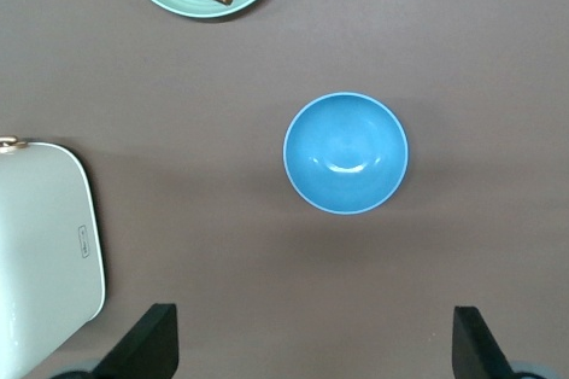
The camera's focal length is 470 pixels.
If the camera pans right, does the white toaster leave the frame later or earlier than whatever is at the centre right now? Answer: earlier
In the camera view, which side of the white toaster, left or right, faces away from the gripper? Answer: left
